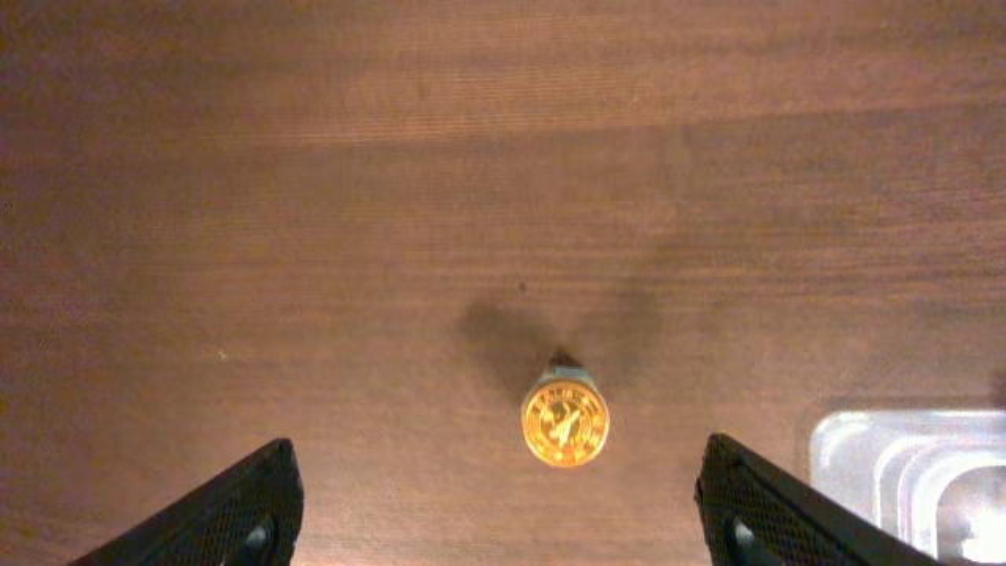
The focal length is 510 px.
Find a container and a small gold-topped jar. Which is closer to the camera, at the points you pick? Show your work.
Container: at (904, 464), depth ≈ 25.9 cm
Small gold-topped jar: at (568, 428), depth ≈ 23.1 cm
Depths: 23.1 < 25.9
Answer: small gold-topped jar
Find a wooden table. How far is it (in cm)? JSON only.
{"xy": [316, 189], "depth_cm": 31.8}
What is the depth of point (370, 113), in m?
0.314
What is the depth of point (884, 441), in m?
0.261
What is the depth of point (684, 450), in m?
0.275
